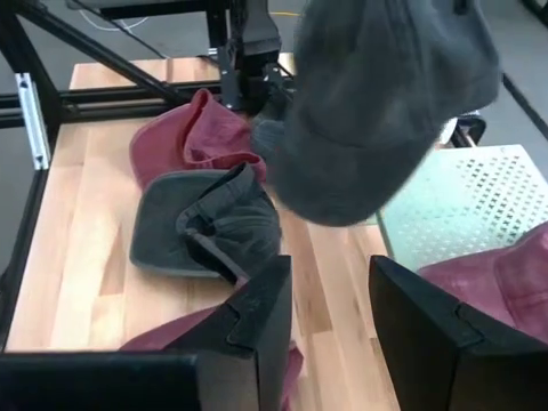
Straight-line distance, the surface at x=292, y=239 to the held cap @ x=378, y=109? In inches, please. approx. 14in
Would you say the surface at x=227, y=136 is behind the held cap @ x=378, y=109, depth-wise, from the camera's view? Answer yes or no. yes
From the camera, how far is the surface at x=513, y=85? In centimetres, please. approx. 225cm
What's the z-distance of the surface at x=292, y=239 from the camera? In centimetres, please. approx. 57cm
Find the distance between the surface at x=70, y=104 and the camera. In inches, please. approx. 28in
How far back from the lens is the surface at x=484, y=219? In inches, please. approx. 16in
